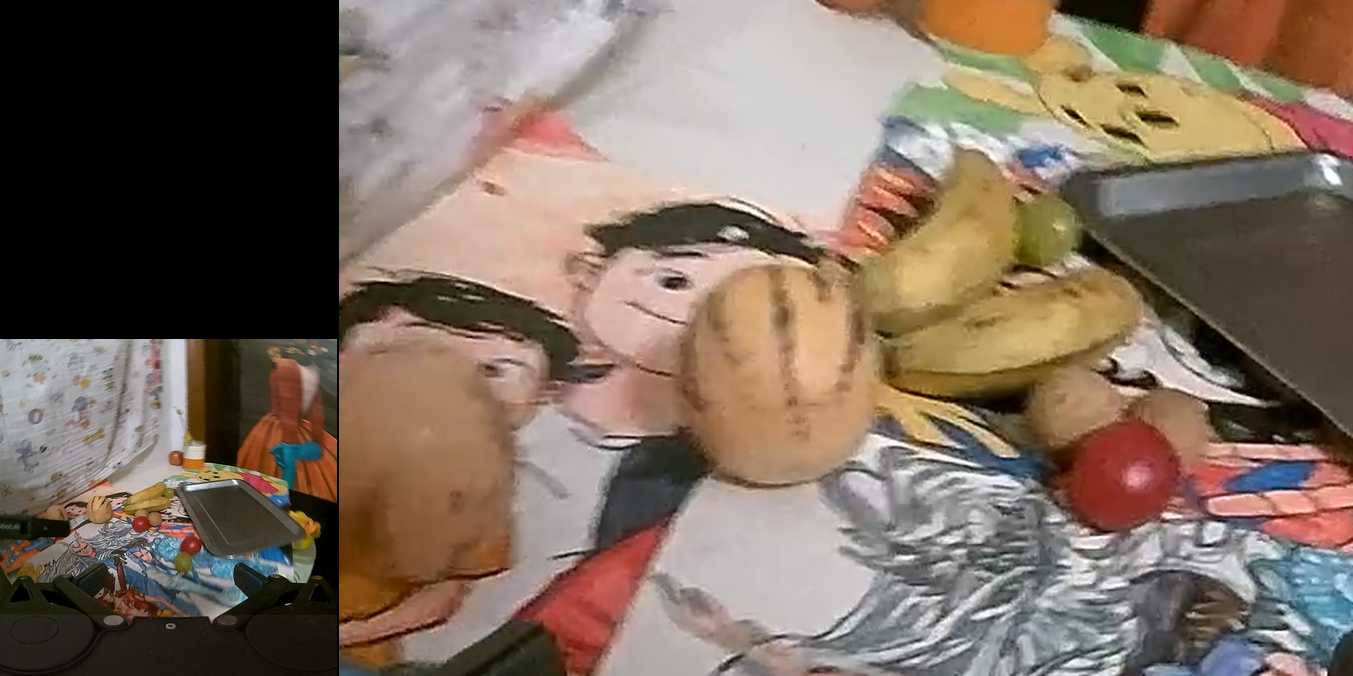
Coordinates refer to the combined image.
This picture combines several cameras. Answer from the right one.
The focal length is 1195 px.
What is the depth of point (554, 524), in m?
0.261
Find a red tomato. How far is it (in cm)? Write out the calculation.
Location: (1125, 470)
Edges: (1066, 503), (1174, 451)
Apparent span = sqrt((1174 - 1066)^2 + (503 - 451)^2) = 120 px
Real span: about 3.1 cm
Distance from the camera = focal length * real span / apparent span = 1195 * 3.1 / 120 = 30.9 cm
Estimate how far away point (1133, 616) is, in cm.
27.8
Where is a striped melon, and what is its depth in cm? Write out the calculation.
Location: (779, 374)
Edges: (766, 266), (793, 485)
Apparent span = sqrt((793 - 766)^2 + (485 - 266)^2) = 221 px
Real span: about 5.1 cm
Distance from the camera = focal length * real span / apparent span = 1195 * 5.1 / 221 = 27.6 cm
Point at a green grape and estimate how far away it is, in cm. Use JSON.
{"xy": [1045, 228], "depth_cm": 43.6}
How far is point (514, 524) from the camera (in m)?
0.258
